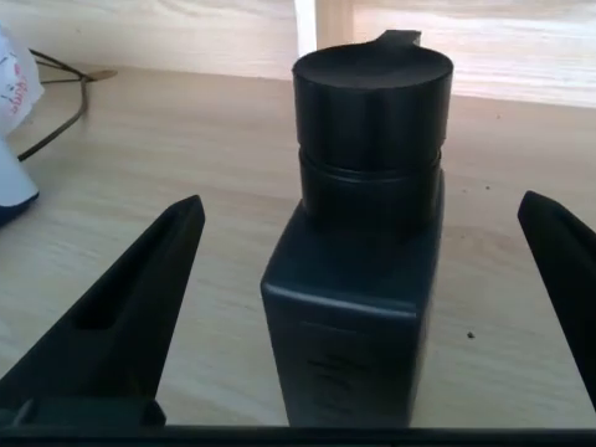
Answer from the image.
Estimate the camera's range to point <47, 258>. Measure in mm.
About 261 millimeters.
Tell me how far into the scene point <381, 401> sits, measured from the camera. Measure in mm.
Roughly 92 millimeters.
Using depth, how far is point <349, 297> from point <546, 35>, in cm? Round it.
Approximately 36 centimeters.
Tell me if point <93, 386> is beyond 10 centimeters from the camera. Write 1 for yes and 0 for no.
0
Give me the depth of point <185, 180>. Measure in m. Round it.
Its depth is about 0.32 meters.
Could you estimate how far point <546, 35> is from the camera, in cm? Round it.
Approximately 32 centimeters.
